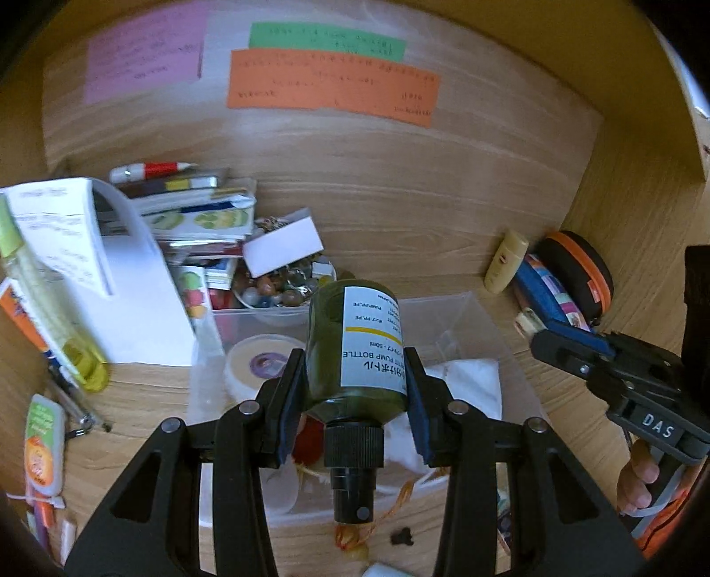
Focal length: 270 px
**Depth to the point at [177, 104], please. I need it in centimetres.**
17.5

**Depth estimate for the point at [183, 303], please. I need it in centimetres.**
19.7

**Of the point at [348, 73] and the point at [284, 167], which sits deeper in the scene?**
point at [284, 167]

**Distance of the point at [439, 92] from the lens? I need it in centimetres.**
22.3

